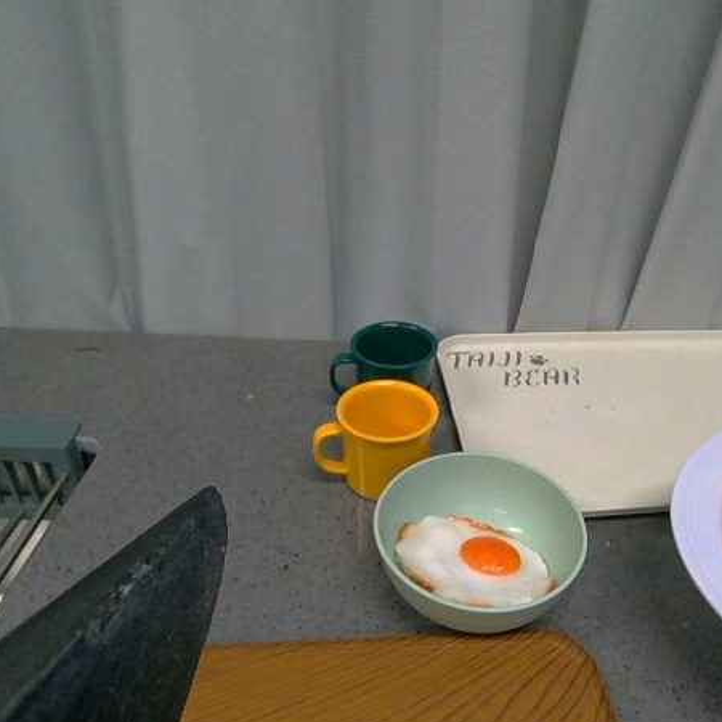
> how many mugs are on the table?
two mugs
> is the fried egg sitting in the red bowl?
no, the bowl is pale green
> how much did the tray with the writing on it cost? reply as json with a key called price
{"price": "can't tell from the photo"}
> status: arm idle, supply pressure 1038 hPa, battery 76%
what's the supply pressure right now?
1038 hPa
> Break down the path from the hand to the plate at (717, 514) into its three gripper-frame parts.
6.4 inches right / 7.2 inches down / 8.4 inches forward
